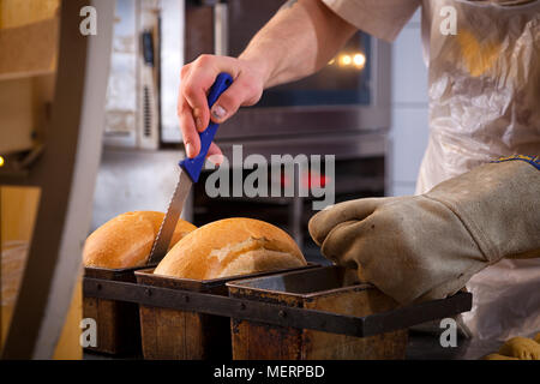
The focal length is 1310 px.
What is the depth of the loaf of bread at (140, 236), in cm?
130.4
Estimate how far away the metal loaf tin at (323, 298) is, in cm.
113.4
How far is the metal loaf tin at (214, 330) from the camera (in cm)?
118.7
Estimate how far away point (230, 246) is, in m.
1.242
